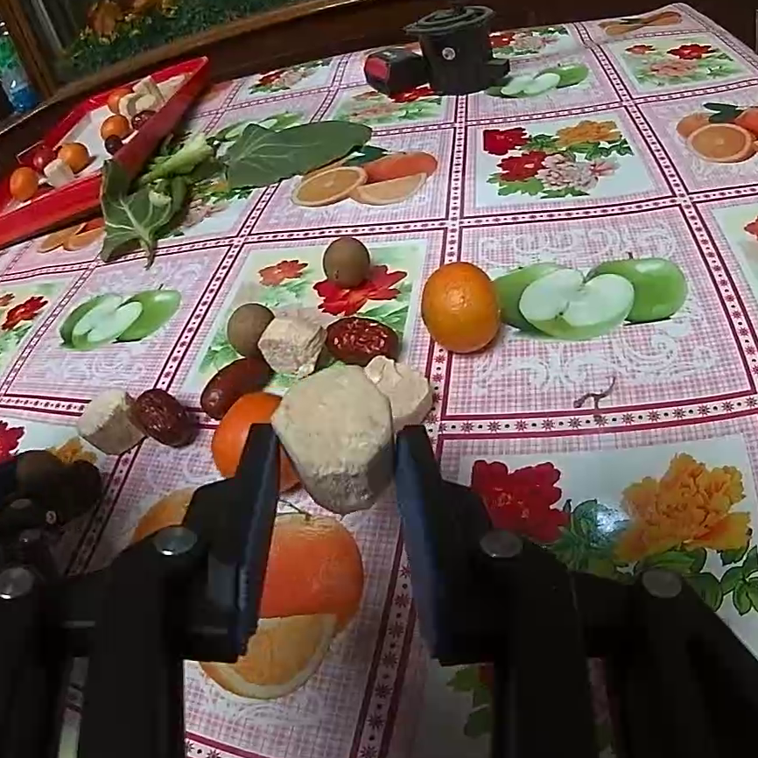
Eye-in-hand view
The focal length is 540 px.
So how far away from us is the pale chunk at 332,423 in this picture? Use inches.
The pale chunk at 332,423 has a depth from the camera of 4.4 inches.
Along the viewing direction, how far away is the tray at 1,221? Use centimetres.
Measured from the camera, the tray at 1,221 is 41.5 centimetres away.
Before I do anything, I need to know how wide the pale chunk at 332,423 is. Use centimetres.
A gripper closing on the pale chunk at 332,423 needs an opening of about 2.3 centimetres.
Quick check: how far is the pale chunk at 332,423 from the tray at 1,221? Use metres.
The segment joining the pale chunk at 332,423 and the tray at 1,221 has a length of 0.436 metres.
